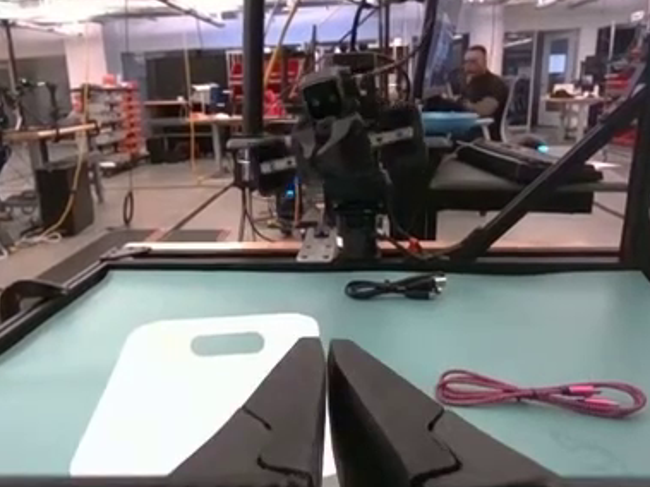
camera distance the surface at [299, 146] minus the surface at [18, 460]:
18.6 centimeters
the surface at [210, 306] depth (from camera):
67.6 centimeters
depth of the surface at [484, 0]:
516.1 centimeters
the surface at [546, 282] depth from viewpoint:
72.3 centimeters
viewer distance to the surface at [242, 290]:
72.7 centimeters
the surface at [522, 330] depth value:
59.1 centimeters
